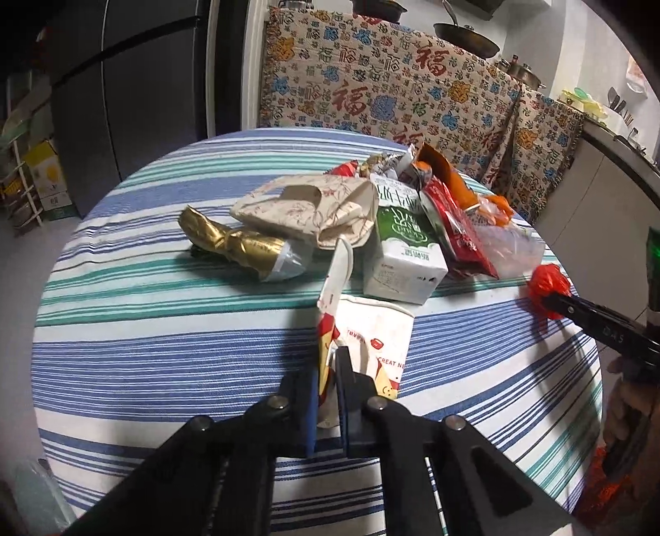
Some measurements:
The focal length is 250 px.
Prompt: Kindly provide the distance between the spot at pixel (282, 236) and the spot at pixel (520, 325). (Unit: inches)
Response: 8.9 in.

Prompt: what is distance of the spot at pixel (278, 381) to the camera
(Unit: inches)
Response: 5.2 in.

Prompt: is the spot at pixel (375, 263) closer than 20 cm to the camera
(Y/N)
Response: Y.

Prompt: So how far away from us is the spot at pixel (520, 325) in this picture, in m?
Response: 0.184 m.

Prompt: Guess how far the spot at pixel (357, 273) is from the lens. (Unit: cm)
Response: 18.9 cm.

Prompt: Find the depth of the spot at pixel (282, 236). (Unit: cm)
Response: 14.5 cm.

